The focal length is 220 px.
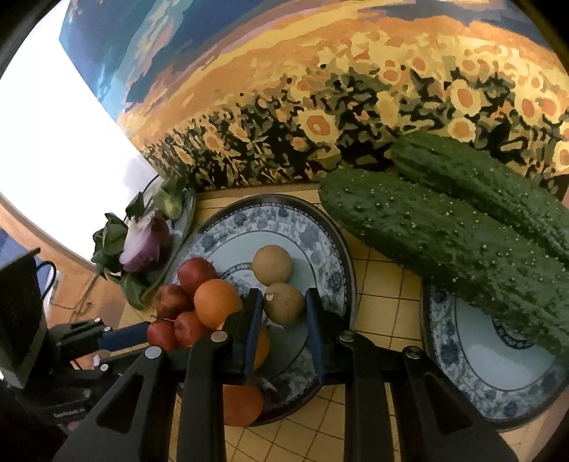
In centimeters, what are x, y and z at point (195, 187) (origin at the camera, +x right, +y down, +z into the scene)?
(-12.6, -7.0, 28.4)

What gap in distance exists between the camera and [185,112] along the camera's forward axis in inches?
6.71

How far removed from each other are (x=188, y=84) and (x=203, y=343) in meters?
0.192

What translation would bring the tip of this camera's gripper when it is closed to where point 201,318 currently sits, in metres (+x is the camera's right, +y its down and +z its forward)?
(-0.057, 0.017, 0.001)

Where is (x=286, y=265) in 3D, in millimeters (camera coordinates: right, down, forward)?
(0, 18, 138)

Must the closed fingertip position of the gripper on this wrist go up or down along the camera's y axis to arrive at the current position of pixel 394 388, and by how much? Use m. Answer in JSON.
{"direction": "down", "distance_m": 0.020}

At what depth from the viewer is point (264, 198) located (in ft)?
0.593

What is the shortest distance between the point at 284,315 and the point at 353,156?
12.2 cm

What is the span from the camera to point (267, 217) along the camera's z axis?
0.581ft

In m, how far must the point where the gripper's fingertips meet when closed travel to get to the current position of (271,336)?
0.029

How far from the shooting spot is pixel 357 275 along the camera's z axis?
131mm

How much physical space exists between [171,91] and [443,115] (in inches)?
8.65

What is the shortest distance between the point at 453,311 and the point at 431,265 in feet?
0.146

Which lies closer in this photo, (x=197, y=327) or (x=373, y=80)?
(x=373, y=80)

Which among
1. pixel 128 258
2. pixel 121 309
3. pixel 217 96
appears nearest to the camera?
pixel 217 96

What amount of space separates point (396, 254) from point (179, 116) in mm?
221

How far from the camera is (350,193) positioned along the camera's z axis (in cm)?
10.0

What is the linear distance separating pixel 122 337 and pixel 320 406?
0.165 meters

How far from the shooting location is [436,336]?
0.265 feet

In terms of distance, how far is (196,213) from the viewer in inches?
10.21

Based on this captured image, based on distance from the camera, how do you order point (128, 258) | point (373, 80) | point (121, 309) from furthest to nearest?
point (121, 309) > point (128, 258) > point (373, 80)

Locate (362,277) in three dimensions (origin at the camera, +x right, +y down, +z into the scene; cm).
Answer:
(4.8, 2.5, 12.8)

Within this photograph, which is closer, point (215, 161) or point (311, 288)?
point (311, 288)

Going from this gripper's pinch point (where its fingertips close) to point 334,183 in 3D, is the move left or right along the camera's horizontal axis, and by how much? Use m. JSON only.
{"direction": "right", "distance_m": 0.025}

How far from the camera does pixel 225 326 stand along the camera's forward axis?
0.086m

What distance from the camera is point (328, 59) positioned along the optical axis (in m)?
0.095

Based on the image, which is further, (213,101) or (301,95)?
(213,101)
